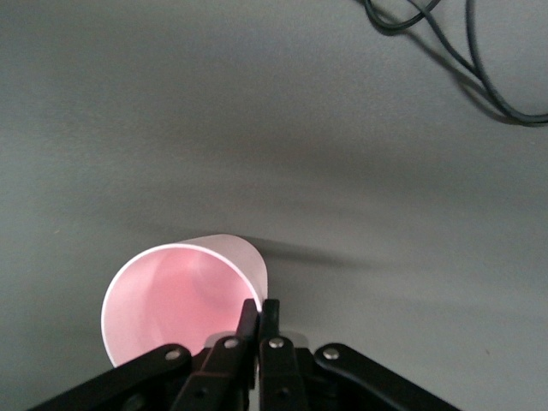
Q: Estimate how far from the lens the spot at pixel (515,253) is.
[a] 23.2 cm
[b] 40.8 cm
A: a
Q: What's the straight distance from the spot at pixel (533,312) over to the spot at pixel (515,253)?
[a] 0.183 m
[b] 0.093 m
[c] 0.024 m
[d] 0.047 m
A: d
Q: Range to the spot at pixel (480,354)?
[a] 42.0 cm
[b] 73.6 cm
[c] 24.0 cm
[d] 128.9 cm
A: c
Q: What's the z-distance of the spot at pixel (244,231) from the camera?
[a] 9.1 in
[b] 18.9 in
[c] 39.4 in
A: a
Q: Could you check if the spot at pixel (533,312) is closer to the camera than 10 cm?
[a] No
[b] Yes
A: a
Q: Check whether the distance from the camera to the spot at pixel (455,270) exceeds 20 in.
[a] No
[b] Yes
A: a
